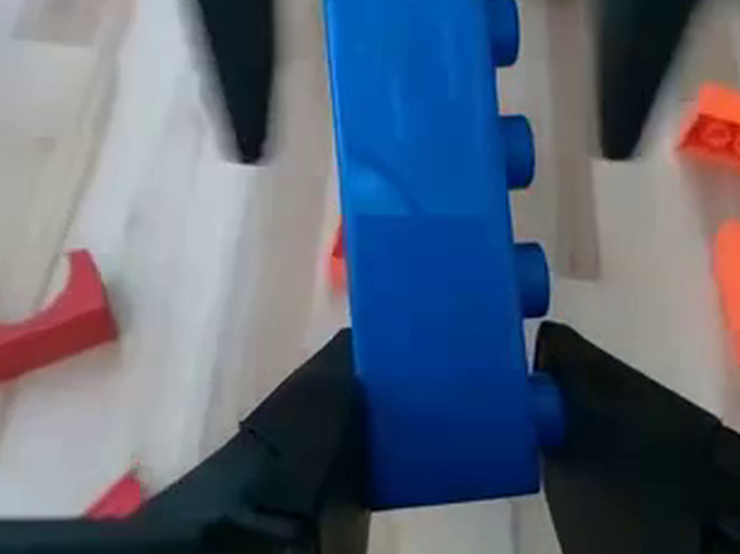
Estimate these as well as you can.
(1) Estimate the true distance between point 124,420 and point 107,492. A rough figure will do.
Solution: 0.04 metres
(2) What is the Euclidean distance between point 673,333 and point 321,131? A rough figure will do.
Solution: 0.19 metres
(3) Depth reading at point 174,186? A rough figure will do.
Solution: 0.36 metres
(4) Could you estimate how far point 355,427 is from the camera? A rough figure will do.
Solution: 0.08 metres
